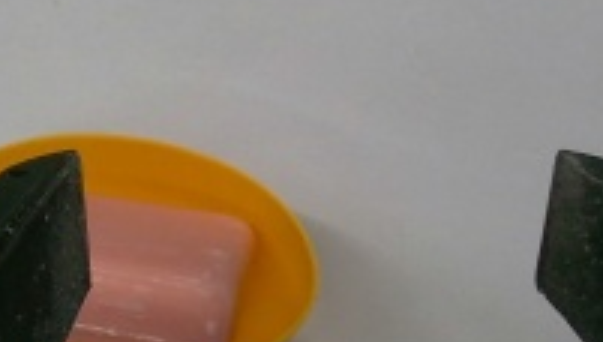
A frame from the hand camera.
- estimated depth of the soap located at [169, 277]: 16 centimeters
- the dish located at [286, 259] z-depth: 19 centimeters
- point [418, 163] distance from viewpoint: 26 centimeters
- depth to point [124, 208]: 19 centimeters
- point [202, 238] depth (from camera): 18 centimeters
